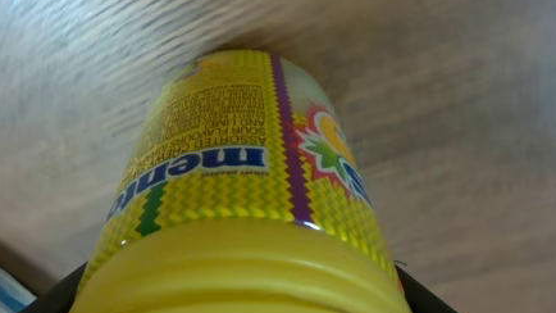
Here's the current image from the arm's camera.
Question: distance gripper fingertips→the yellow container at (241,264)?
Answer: ~1.6 inches

